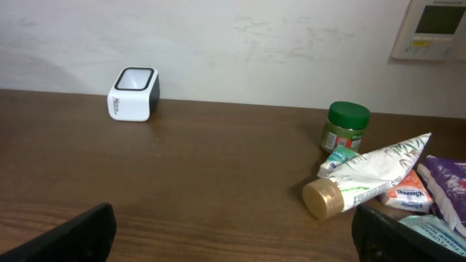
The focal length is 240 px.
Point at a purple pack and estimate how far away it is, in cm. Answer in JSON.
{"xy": [442, 172], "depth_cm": 32.0}
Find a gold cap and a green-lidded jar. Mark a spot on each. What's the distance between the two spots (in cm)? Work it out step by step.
Gold cap: at (322, 196), depth ≈ 28.4 cm
Green-lidded jar: at (348, 116), depth ≈ 39.1 cm
Difference in the image plane ≈ 13.4 cm
Depth difference = 39.1 − 28.4 = 10.7 cm
Total distance = √(difference in the image plane² + depth difference²) = √(13.4² + 10.7²) = 17.1 cm
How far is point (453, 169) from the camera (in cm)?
31.6
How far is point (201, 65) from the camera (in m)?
0.589
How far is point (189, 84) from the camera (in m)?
0.616
